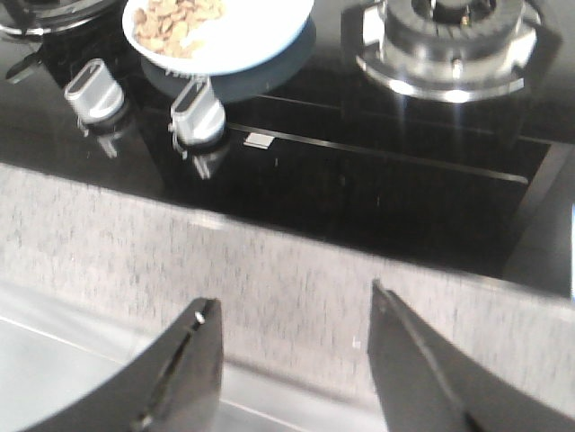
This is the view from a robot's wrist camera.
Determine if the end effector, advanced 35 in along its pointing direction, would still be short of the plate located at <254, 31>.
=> No
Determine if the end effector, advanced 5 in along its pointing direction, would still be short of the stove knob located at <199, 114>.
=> Yes
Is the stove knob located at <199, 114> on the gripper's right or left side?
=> left
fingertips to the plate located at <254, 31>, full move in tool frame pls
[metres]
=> left: 0.03 / up: 0.08 / forward: 0.35
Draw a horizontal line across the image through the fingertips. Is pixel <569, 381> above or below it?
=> Below
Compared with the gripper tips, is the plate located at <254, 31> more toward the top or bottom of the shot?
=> Top
